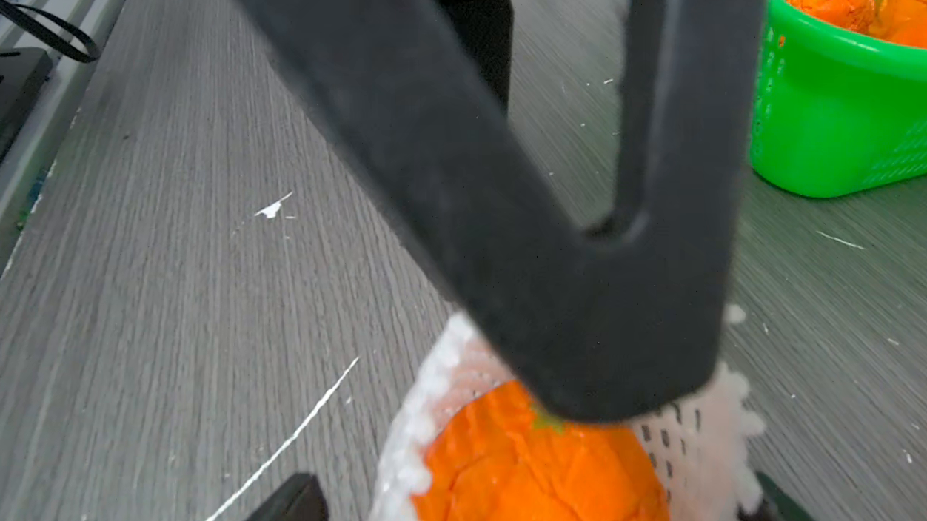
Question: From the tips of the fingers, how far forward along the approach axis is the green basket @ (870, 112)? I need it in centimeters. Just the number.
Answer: 16.4

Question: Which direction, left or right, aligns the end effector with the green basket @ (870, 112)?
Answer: right

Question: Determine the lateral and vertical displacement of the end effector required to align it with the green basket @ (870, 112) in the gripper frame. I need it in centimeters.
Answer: right by 15.4, up by 2.3

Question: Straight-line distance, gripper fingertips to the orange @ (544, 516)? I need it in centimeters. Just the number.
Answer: 0.5

